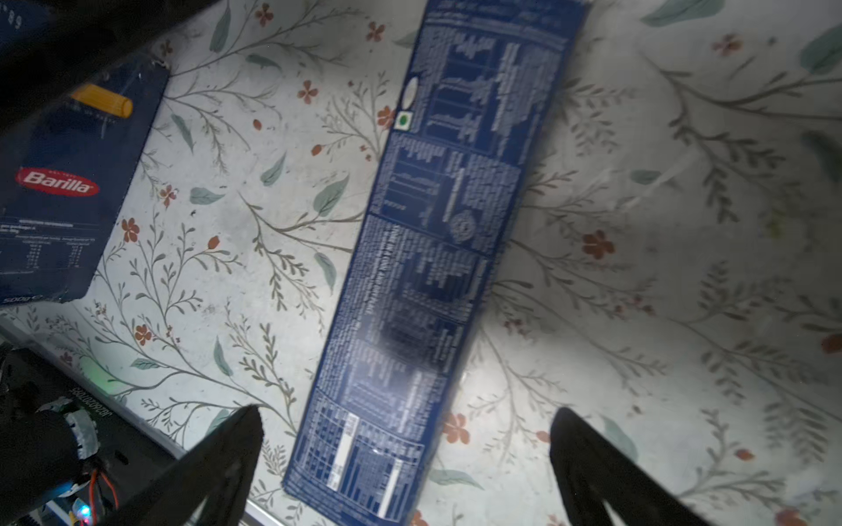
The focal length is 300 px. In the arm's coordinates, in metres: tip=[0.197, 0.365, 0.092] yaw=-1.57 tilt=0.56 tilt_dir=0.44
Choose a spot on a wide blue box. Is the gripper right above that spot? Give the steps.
Wide blue box: pixel (67, 215)
Where the gripper would land: (435, 374)
Gap right in the image ≈ -0.258 m
Gap up in the image ≈ 0.082 m
Image right, in the arm's axes = (cos(yaw), sin(yaw)) = (cos(-1.57), sin(-1.57)) = (0.001, -1.000)
Image up, in the arm's axes = (-sin(yaw), cos(yaw)) = (1.000, 0.001)
Move = gap right · image right + gap up · image up = -0.258 · (0.001, -1.000) + 0.082 · (1.000, 0.001) = (0.082, 0.258) m
Goal = tip + move = (0.197, 0.365) + (0.082, 0.258) = (0.279, 0.623) m
Distance to move = √(0.082² + 0.258²) = 0.271 m
Lined up (within 0.02 m)? 0.271 ≥ 0.02, so no
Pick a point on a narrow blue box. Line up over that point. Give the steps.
Narrow blue box: pixel (432, 250)
Where the gripper would land: (435, 374)
Gap right in the image ≈ -0.001 m
Gap up in the image ≈ 0.056 m
Image right, in the arm's axes = (cos(yaw), sin(yaw)) = (cos(-1.57), sin(-1.57)) = (0.001, -1.000)
Image up, in the arm's axes = (-sin(yaw), cos(yaw)) = (1.000, 0.001)
Move = gap right · image right + gap up · image up = -0.001 · (0.001, -1.000) + 0.056 · (1.000, 0.001) = (0.056, 0.001) m
Goal = tip + move = (0.197, 0.365) + (0.056, 0.001) = (0.253, 0.366) m
Distance to move = √(0.056² + 0.001²) = 0.056 m
Lined up to begin with (within 0.02 m)? 0.056 ≥ 0.02, so no
